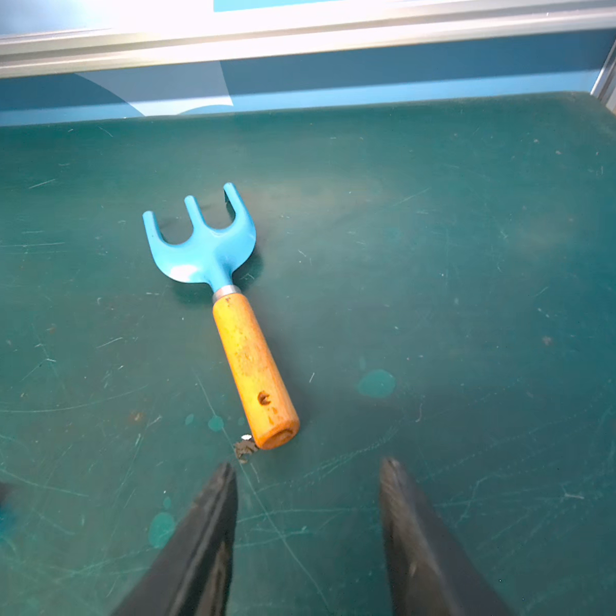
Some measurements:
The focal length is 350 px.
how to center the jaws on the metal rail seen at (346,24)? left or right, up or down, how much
1.5 in right and 5.8 in up.
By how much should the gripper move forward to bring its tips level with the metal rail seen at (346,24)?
12.8 in.
